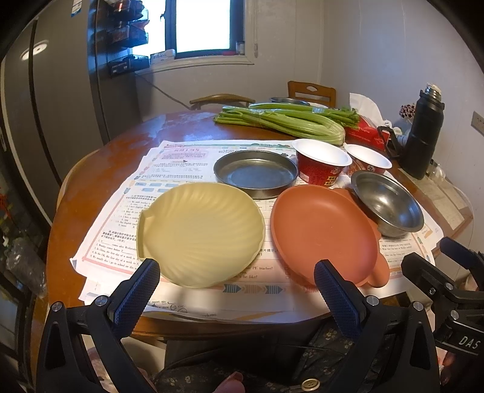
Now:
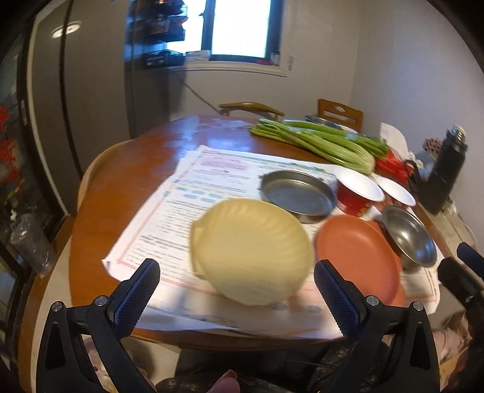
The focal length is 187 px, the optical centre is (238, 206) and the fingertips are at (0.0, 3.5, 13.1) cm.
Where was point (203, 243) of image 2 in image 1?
[154, 230]
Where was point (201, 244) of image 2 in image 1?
[152, 232]
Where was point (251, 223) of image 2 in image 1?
[203, 205]
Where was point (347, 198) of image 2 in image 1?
[309, 168]
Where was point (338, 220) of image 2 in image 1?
[299, 191]
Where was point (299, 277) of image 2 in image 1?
[251, 254]
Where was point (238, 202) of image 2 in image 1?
[190, 187]
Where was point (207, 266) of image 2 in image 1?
[158, 252]
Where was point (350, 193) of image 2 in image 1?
[312, 163]
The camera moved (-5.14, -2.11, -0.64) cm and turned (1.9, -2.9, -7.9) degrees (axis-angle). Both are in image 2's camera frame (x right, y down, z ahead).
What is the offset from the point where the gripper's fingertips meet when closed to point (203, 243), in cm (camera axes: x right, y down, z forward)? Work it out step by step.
Same point in image 1: (154, 230)
Lens distortion: too large to triangulate
Depth ~ 22.0 cm
Right of the camera = (x - centre x) * depth / focal length = (203 - 238) * 22.0 / 187 = -4.1 cm
Down from the camera = (y - centre y) * depth / focal length = (243 - 206) * 22.0 / 187 = 4.4 cm
From the fingertips = (right, down, depth) - fingertips = (-4.1, 4.4, 22.0) - (0.0, 3.5, 13.1) = (-4.1, 0.9, 8.9) cm
Is that point where the fingertips would close? no
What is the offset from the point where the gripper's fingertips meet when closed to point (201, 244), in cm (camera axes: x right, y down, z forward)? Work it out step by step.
Same point in image 1: (152, 232)
Lens distortion: too large to triangulate
Depth ~ 21.6 cm
Right of the camera ~ -4.4 cm
Down from the camera ~ 4.5 cm
From the fingertips = (right, down, depth) - fingertips = (-4.4, 4.5, 21.6) - (0.0, 3.5, 13.1) = (-4.4, 1.0, 8.5) cm
Is that point where the fingertips would close? no
